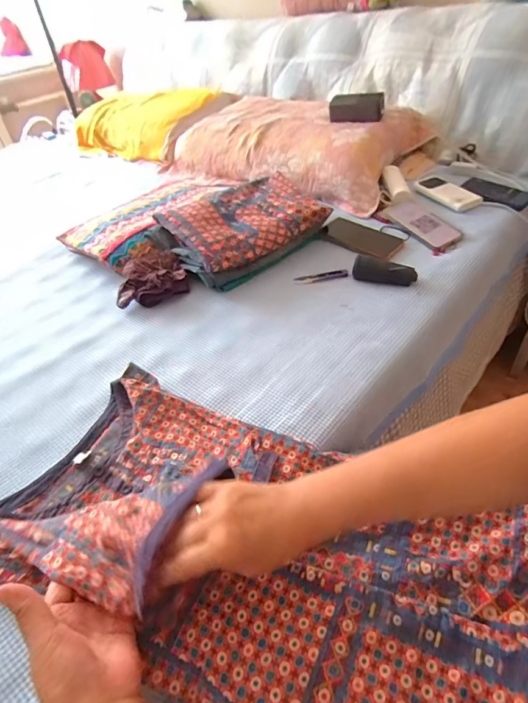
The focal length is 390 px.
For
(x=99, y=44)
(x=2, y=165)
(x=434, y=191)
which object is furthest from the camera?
(x=99, y=44)

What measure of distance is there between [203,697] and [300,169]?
38.61 inches

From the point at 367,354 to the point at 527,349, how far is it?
0.749m

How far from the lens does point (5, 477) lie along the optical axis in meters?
0.482

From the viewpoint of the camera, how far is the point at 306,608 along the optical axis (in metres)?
0.365

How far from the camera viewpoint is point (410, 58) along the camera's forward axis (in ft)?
3.395

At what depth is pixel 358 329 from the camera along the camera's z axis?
64.3 centimetres

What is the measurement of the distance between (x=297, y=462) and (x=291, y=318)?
274mm

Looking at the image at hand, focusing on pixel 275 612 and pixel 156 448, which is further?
pixel 156 448

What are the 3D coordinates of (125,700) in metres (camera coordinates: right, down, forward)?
(-0.099, 0.250, 0.281)

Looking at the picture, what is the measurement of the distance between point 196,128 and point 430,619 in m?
1.254

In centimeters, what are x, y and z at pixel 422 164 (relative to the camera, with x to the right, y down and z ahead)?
(41.6, -49.1, 102.9)

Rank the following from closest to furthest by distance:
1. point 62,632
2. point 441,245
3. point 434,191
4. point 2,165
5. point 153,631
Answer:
point 62,632, point 153,631, point 441,245, point 434,191, point 2,165

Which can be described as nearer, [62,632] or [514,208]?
[62,632]

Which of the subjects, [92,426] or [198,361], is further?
[198,361]

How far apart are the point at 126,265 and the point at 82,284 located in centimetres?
12.5

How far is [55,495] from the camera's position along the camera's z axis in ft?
1.517

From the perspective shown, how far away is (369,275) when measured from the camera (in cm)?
71.5

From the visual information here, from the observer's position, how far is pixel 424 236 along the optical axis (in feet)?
2.638

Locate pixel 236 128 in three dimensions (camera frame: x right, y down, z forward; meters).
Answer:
(-0.078, -0.626, 1.101)

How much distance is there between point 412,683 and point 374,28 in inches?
55.50

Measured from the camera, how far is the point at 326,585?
0.373 meters

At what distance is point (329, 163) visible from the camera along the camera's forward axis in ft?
3.024
